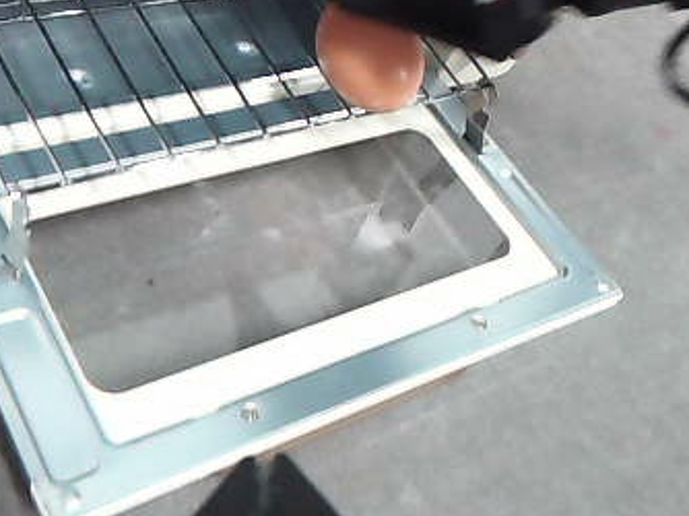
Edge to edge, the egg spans 0.05 m.
